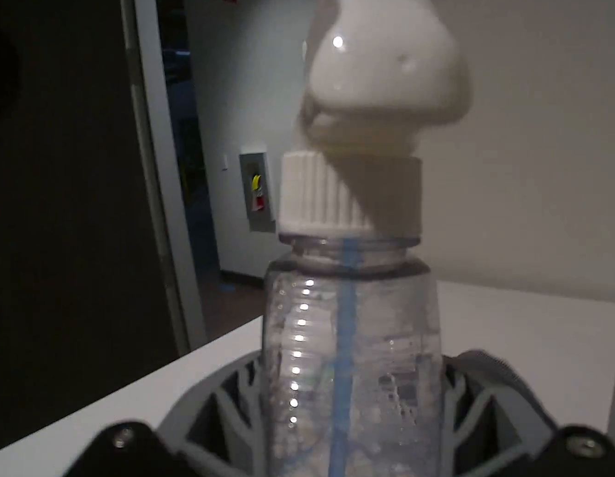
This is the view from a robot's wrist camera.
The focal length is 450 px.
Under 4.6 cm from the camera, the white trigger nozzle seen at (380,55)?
no
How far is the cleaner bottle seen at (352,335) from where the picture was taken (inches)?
3.7 in
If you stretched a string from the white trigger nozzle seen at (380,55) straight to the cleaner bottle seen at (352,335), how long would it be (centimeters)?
5.6 cm
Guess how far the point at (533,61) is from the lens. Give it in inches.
21.9 in
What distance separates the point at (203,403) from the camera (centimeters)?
9.7 cm
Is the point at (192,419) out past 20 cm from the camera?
no
